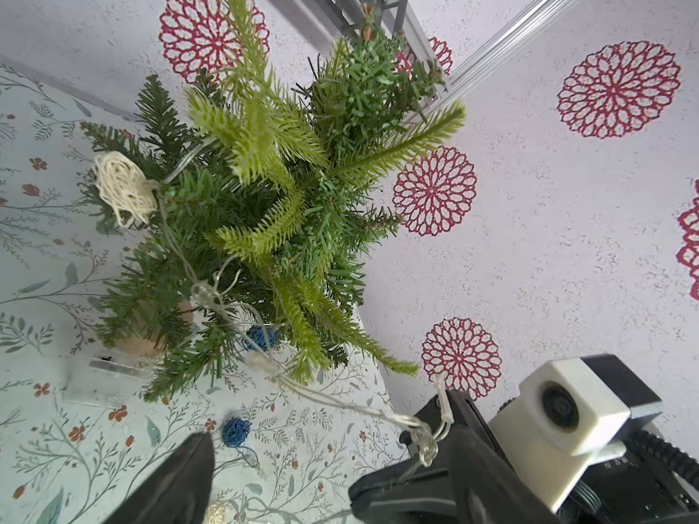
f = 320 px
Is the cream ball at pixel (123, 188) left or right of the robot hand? Easy: left.
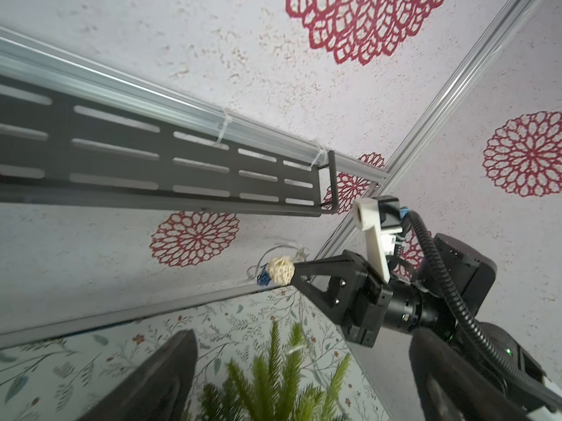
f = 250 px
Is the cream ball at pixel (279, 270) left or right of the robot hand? Easy: left.
